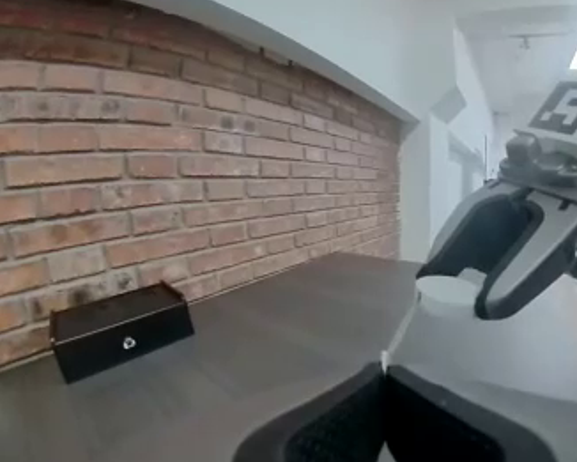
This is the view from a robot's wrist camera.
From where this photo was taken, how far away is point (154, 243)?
Close to 0.625 metres.

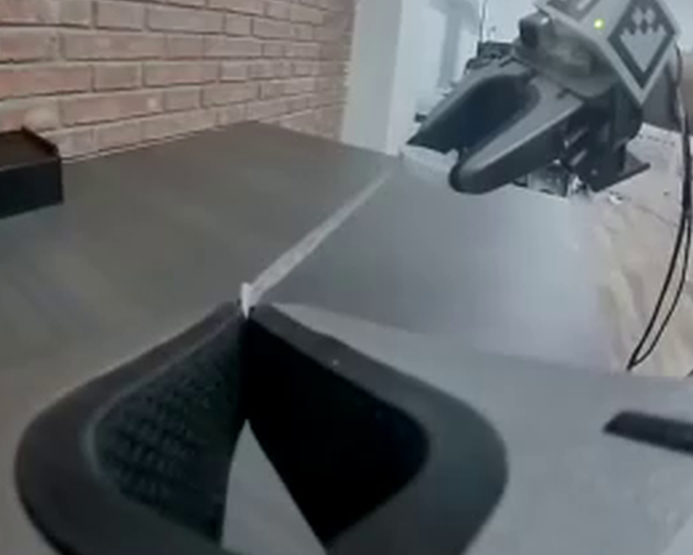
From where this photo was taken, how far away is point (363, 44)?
Close to 1.463 metres.

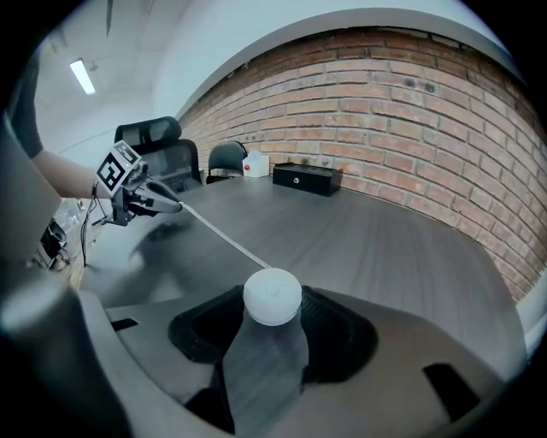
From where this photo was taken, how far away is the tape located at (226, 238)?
Close to 0.232 metres.

